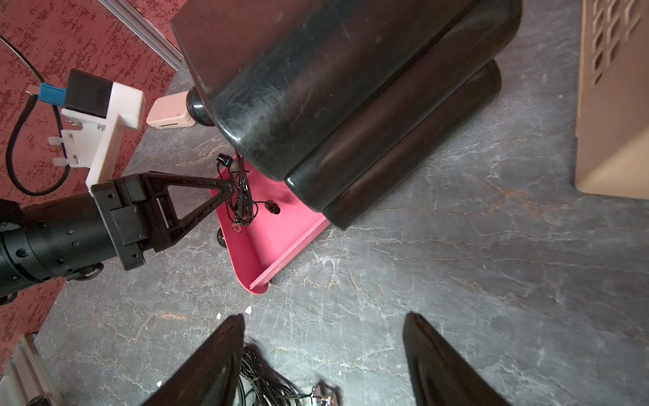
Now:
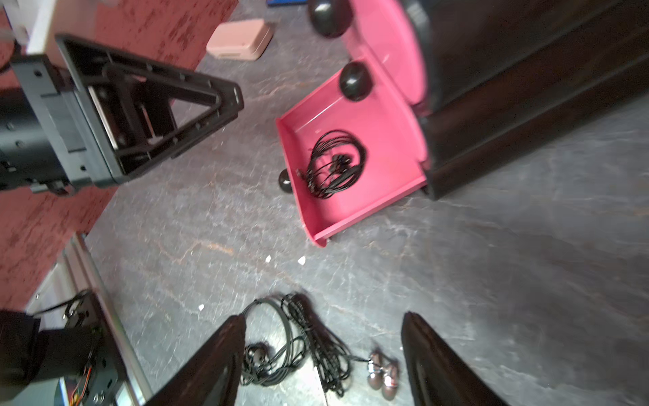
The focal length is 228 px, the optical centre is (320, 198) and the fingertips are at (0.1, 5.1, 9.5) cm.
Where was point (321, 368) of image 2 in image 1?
out of view
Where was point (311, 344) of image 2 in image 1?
[261, 393]
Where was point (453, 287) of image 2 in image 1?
[373, 303]
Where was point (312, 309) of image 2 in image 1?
[262, 357]
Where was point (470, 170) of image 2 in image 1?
[359, 202]
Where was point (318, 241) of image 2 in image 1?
[253, 289]
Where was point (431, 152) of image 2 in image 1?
[306, 203]
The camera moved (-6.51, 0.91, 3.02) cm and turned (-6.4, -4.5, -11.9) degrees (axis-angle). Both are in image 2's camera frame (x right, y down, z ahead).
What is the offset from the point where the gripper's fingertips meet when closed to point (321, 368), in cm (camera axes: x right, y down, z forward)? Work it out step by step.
In image 1: out of view, so can't triangulate
Estimated depth ≈ 21.0 cm
Right of the camera ≈ 0.1 cm
Down from the camera ≈ 14.6 cm
From the fingertips = (right, down, depth) − fingertips = (0.1, 14.6, 21.0) − (0.1, 5.1, 9.5) = (0.0, 9.5, 11.5) cm
Between the fingers? no
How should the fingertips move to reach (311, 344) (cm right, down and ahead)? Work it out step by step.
In image 1: (261, 393)
Lens distortion: small
Without the rotation = (261, 393) rotated by (6.4, 4.5, 11.9) degrees = (251, 337)
Parallax in x = 251 − 311 = -60 px
Pixels from centre = 251 − 320 = -69 px
Depth = (focal length × move right − pixels from centre × move ahead) / parallax = (228 × (-6.51) − (-69) × 3.02) / (-60) = (-1484.28 − (-208.38)) / (-60) = -1275.9 / (-60) = 21.3 cm
Right of the camera ≈ -0.8 cm
Down from the camera ≈ 12.8 cm
From the fingertips = (right, down, depth) − fingertips = (-0.8, 12.8, 21.3) − (0.1, 5.1, 9.5) = (-0.9, 7.7, 11.8) cm
Between the fingers? no
